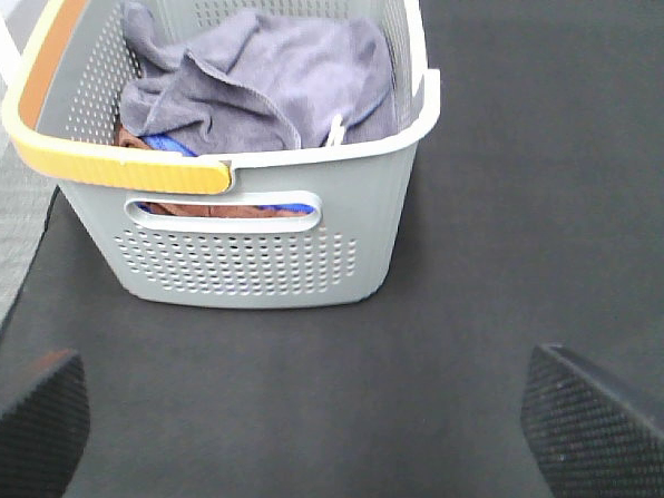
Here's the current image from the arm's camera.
Operator: Which statement about distance from the camera is false: the yellow-orange handle at (118, 160) is nearer or the small white tag at (338, 132) is nearer?
Robot: the small white tag is nearer
Operator: If this photo were rotated 90 degrees counterclockwise, would the yellow-orange handle at (118, 160) end up nearer the bottom or top?
Robot: bottom
Operator: If the gripper always grabs whichever remaining object is closest to the camera, would it grab the small white tag at (338, 132) earlier than the yellow-orange handle at (118, 160)?
Robot: no
Operator: Approaching the yellow-orange handle at (118, 160) to sweep it apart from the small white tag at (338, 132): come at it from the right or left, in camera terms?
Robot: right
